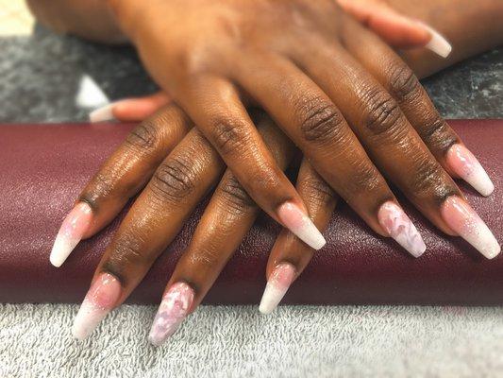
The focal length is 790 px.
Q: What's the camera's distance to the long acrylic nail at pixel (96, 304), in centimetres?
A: 27
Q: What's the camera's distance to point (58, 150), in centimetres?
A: 30
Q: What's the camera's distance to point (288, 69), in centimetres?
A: 29
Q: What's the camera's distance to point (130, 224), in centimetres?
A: 27
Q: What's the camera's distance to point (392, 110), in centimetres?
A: 28
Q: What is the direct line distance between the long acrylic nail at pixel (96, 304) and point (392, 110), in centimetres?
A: 12
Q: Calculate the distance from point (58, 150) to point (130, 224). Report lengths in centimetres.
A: 5
